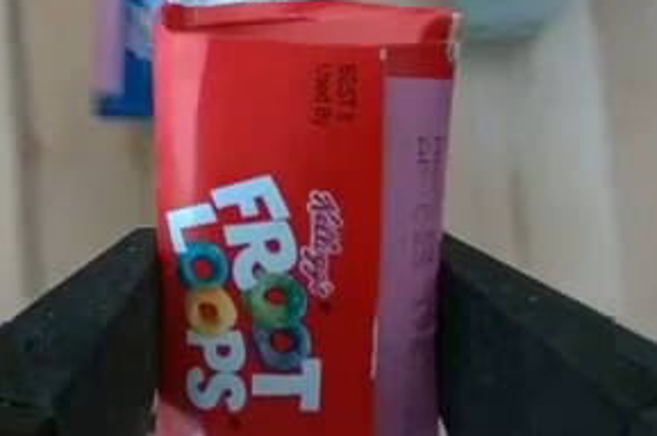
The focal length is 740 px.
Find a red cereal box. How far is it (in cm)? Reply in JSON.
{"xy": [303, 78], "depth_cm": 8.9}
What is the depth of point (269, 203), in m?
0.090
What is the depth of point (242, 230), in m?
0.091
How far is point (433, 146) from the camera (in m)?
0.092
